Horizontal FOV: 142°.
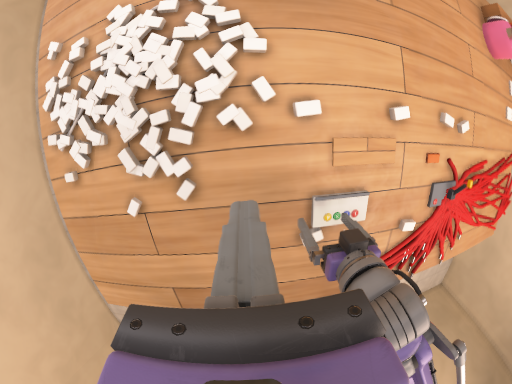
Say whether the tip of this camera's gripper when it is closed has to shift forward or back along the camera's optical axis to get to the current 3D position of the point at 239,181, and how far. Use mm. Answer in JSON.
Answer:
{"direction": "forward", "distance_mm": 249}

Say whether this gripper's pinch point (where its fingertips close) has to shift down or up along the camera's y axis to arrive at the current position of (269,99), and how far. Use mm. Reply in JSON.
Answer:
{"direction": "up", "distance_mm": 189}

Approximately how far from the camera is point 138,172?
1.249 ft

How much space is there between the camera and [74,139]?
0.355 metres

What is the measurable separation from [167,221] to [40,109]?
1.654 ft

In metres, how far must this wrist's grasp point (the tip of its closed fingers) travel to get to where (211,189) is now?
0.266

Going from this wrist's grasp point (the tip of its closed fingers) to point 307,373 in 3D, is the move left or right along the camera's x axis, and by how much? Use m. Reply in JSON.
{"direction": "right", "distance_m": 0.021}

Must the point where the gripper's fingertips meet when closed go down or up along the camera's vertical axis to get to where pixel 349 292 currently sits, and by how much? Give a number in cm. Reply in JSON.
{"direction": "down", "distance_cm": 1.8}

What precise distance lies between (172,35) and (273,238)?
49.2 cm

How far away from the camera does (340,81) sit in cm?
35.3

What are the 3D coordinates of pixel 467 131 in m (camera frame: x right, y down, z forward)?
(0.676, -0.193, 0.392)

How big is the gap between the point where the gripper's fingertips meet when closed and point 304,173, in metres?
0.278

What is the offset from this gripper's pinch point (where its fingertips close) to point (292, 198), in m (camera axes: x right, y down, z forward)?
(0.087, -0.001, 0.268)

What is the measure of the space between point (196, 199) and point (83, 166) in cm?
29.2

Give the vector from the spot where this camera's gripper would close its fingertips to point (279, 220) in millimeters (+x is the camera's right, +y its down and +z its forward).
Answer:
(61, 48, 285)

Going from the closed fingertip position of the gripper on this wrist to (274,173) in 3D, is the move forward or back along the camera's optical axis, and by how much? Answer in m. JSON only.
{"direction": "forward", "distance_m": 0.247}

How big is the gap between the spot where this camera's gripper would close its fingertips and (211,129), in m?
0.261

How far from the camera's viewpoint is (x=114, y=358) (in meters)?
0.034

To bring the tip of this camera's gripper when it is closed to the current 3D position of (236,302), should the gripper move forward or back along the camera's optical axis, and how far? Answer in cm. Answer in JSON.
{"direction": "back", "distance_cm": 9.9}

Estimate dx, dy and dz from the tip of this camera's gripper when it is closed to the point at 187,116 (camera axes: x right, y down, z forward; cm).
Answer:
(-11.6, -15.2, 17.9)
